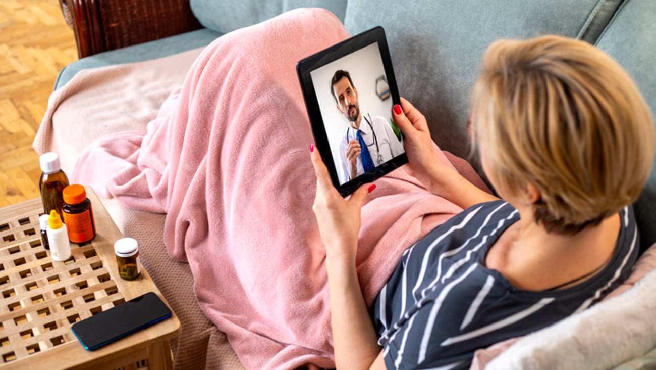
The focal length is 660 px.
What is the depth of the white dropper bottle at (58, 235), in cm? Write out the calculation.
Edges: (52, 210), (63, 261)
Real size parallel to the image plane ≈ 9.5 cm
Size in the image = √((63 - 52)² + (261 - 210)²) = 52 px
Depth = focal length · real size / size in the image = 660 · 9.5 / 52 = 120.6 cm
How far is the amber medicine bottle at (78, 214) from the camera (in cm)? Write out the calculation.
Edges: (72, 184), (83, 244)
Real size parallel to the image plane ≈ 11.3 cm
Size in the image = √((83 - 72)² + (244 - 184)²) = 61 px
Depth = focal length · real size / size in the image = 660 · 11.3 / 61 = 122.3 cm
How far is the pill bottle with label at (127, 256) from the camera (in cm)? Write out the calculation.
Edges: (124, 237), (132, 280)
Real size parallel to the image plane ≈ 7.7 cm
Size in the image = √((132 - 124)² + (280 - 237)²) = 44 px
Depth = focal length · real size / size in the image = 660 · 7.7 / 44 = 115.5 cm
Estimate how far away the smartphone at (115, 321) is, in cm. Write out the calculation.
Edges: (77, 339), (164, 302)
Real size parallel to the image plane ≈ 15.3 cm
Size in the image = √((164 - 77)² + (339 - 302)²) = 95 px
Depth = focal length · real size / size in the image = 660 · 15.3 / 95 = 106.3 cm
